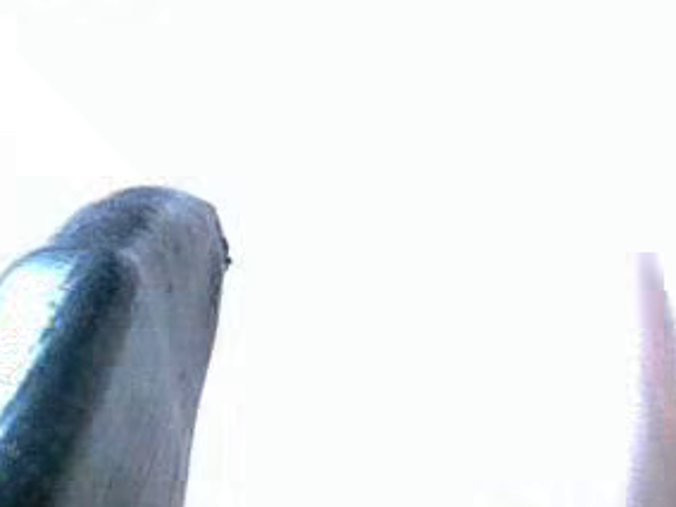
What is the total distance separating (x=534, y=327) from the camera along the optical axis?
157 mm

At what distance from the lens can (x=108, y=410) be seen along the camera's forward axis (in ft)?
0.220

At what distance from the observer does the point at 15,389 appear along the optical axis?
63mm

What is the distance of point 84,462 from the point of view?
64mm

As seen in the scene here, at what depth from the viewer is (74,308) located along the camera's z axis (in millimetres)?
69

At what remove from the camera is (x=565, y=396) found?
155 millimetres

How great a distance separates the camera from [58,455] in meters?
0.061

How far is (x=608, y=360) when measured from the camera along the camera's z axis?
15.2 centimetres
